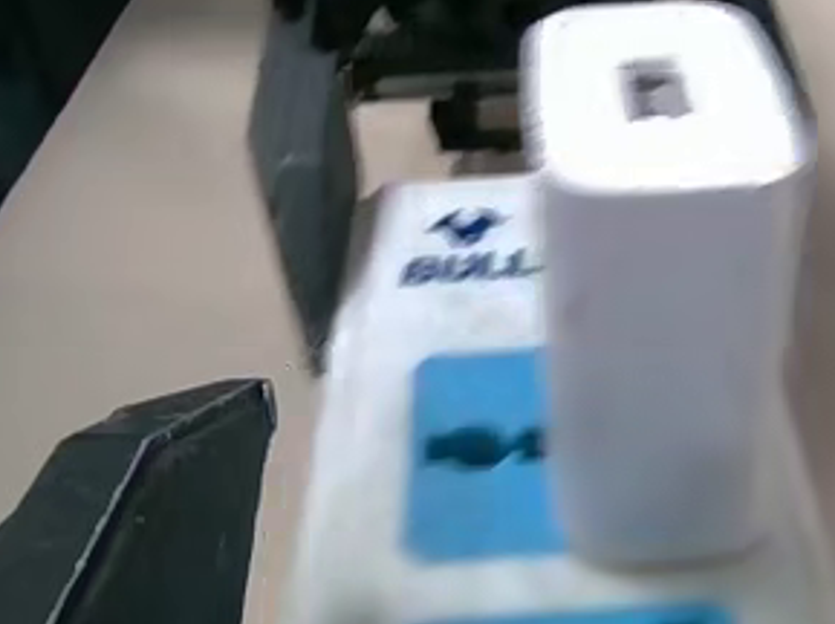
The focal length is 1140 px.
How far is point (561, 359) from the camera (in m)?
0.10
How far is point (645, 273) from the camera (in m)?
0.10
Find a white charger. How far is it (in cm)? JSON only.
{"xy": [665, 128], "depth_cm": 10.0}
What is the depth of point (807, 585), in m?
0.11
